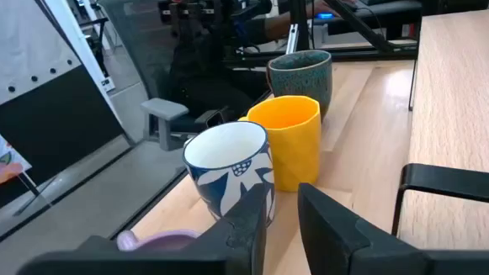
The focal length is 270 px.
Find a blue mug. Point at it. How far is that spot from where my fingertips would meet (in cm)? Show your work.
Where the fingertips would meet: pixel (285, 193), depth ≈ 10.9 cm
Blue mug: pixel (225, 154), depth ≈ 27.7 cm
Forward = object depth − fingertip depth = 27.7 − 10.9 = 16.8 cm
Right of the fingertips ≈ -4.4 cm
Down from the fingertips ≈ -1.1 cm
Distance = √(forward² + right² + down²) = √(16.8² + (-4.4)² + (-1.1)²) = 17.4 cm
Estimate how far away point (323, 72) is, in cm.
41.1
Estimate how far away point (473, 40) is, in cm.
26.9
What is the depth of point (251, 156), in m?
0.243
